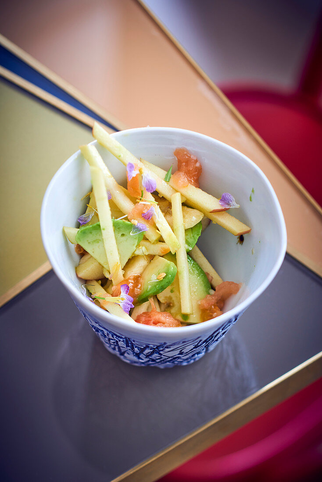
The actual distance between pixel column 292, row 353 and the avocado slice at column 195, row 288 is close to 3.7in.
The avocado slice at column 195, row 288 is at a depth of 10.0in.
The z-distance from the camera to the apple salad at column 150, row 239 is 9.5in.
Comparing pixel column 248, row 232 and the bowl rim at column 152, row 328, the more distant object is pixel column 248, row 232.
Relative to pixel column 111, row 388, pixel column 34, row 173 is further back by 1.7in.
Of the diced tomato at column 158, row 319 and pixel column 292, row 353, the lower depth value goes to the diced tomato at column 158, row 319.
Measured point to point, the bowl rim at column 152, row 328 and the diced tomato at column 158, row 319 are 1.3in apart.
